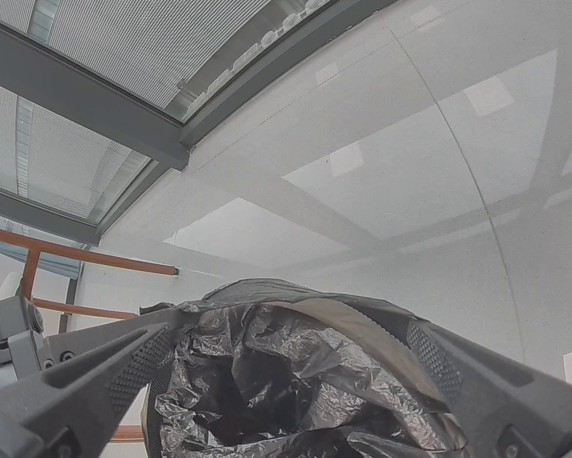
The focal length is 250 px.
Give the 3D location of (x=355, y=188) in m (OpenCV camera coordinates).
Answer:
(0.110, -0.063, 0.390)

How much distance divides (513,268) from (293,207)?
0.353 metres

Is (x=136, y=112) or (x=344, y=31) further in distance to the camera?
(x=136, y=112)

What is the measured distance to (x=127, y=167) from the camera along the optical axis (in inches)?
41.11

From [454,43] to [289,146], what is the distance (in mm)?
376

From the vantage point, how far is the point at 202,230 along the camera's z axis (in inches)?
26.37

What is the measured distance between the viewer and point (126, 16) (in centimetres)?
47.2

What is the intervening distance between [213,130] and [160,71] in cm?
26.4

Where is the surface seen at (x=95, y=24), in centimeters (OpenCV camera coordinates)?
(-54.4, -55.7, 46.8)

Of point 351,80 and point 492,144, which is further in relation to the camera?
point 351,80

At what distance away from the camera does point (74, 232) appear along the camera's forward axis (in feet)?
4.948

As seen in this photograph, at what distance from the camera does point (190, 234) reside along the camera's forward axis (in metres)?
0.709

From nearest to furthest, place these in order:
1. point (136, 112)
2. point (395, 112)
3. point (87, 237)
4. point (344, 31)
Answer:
point (395, 112)
point (344, 31)
point (136, 112)
point (87, 237)

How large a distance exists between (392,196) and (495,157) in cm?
15.0

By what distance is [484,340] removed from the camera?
0.736ft

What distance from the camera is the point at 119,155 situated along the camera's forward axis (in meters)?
0.964

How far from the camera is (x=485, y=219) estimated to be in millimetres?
253

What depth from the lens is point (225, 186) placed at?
650 millimetres

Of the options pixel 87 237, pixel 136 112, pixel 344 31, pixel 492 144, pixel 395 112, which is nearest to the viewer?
pixel 492 144

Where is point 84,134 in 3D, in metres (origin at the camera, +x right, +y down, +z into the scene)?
(-0.828, -0.365, 0.823)

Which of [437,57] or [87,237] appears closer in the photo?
[437,57]

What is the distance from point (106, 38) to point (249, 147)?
557 millimetres

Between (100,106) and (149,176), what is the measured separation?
0.433 meters
